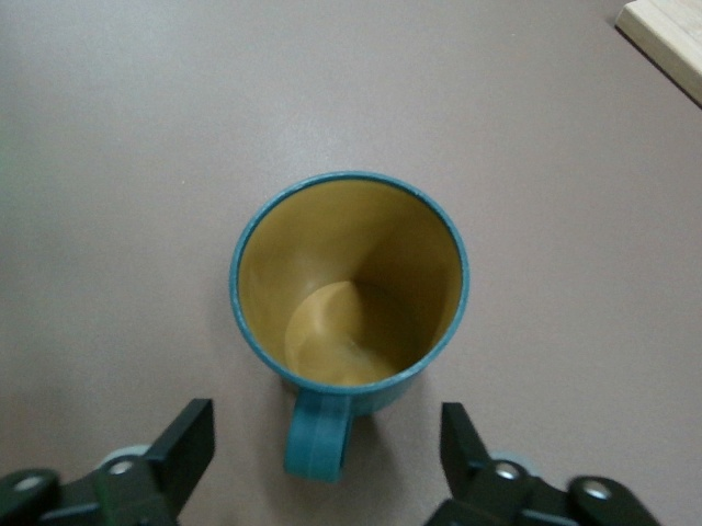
distance from camera to pixel 122,172	28 cm.
pixel 150,77 compared to pixel 326,223, nearer	Pixel 326,223.
pixel 565,46 distance from viewpoint	34 cm.
measured depth of pixel 168,191	28 cm.
pixel 425,265 depth value	19 cm.
